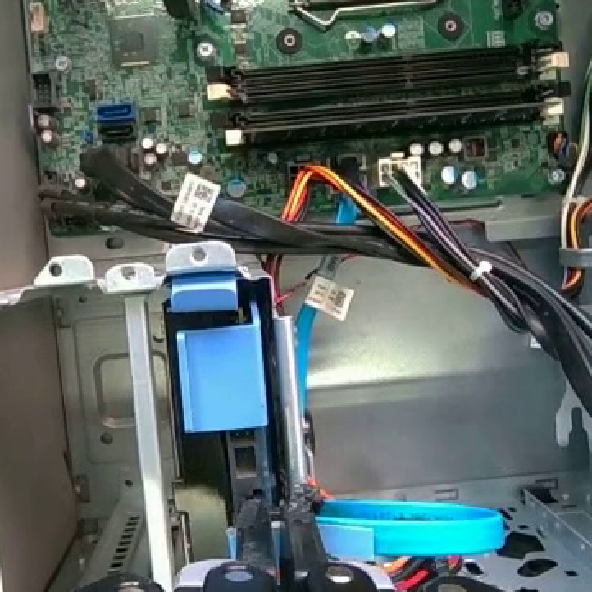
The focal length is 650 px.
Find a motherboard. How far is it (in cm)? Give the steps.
Position in the image: (232, 31)
Endpoints: (28, 44), (558, 44)
Size in the image = 558 − 28 = 530 px
True size ≈ 24.3 cm
Distance = focal length × true size ÷ size in the image = 650 × 24.3 ÷ 530 = 29.8 cm
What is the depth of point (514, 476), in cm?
32.8
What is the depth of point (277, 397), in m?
0.177
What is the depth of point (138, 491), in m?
0.317
